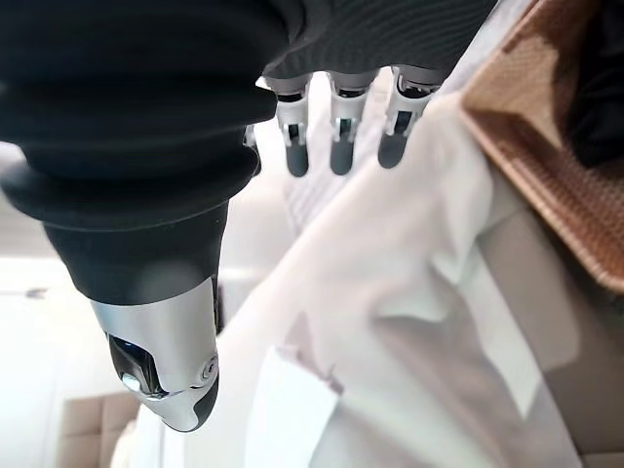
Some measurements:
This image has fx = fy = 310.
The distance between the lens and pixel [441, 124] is 16.2 in.
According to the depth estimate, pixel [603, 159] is 13.1 in from the camera.
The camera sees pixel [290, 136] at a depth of 5.9 in.
